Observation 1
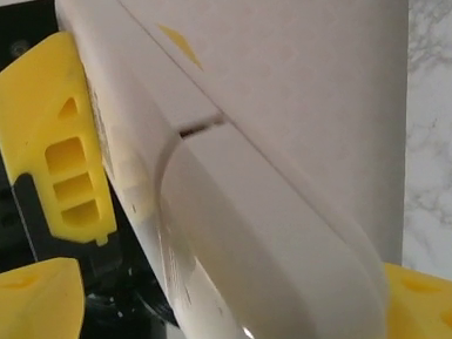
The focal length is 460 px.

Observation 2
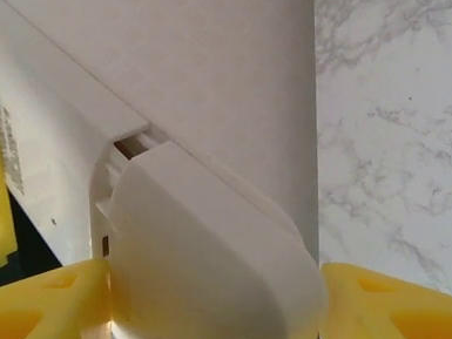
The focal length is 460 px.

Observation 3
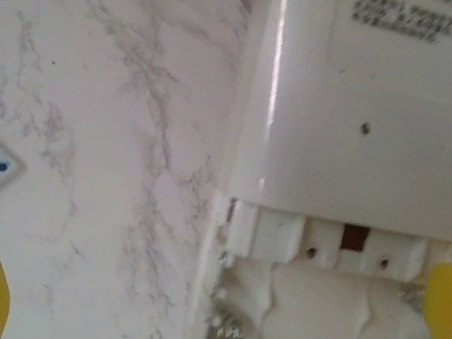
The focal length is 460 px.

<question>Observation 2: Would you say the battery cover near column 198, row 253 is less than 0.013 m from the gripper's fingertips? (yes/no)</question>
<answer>No.</answer>
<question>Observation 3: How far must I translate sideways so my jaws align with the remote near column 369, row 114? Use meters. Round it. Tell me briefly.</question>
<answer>Something like 0.03 m right.</answer>
